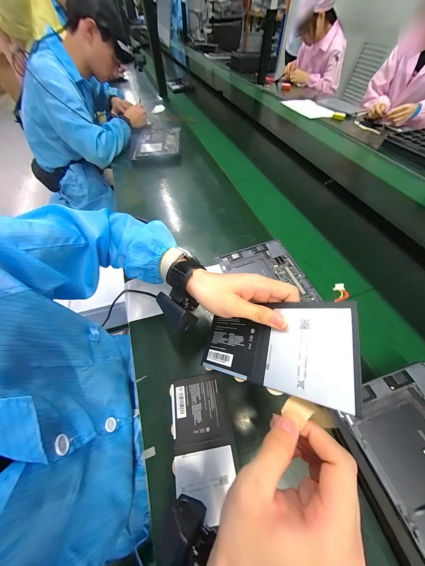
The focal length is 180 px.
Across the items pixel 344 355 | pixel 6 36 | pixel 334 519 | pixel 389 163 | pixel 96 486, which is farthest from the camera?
pixel 6 36

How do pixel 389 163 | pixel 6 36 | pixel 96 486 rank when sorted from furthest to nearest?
pixel 6 36
pixel 389 163
pixel 96 486

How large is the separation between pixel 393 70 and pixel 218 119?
982 millimetres

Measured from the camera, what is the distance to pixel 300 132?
1005mm

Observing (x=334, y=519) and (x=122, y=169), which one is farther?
(x=122, y=169)

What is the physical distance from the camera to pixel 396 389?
271 millimetres

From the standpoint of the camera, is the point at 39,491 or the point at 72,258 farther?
the point at 72,258

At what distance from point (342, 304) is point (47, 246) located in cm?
36.0

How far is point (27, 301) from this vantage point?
8.07 inches

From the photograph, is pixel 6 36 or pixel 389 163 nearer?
pixel 389 163

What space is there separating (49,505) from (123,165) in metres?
0.946

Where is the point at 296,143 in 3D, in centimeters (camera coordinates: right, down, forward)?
(47.9, -79.9, 103.1)

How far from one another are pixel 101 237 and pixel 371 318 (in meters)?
0.525

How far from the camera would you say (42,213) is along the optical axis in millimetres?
284

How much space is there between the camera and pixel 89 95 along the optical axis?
81.5 centimetres

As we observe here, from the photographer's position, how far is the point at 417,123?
903mm

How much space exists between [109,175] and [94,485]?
1.256 m

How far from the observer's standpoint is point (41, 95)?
663mm

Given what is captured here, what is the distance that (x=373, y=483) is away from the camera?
219 millimetres

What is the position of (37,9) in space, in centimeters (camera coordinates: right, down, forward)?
(-85.6, -134.0, 88.3)

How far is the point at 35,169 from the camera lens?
921mm

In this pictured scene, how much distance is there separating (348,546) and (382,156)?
1.144m

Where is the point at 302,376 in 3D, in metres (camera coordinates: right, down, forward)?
(0.081, 0.084, 0.162)
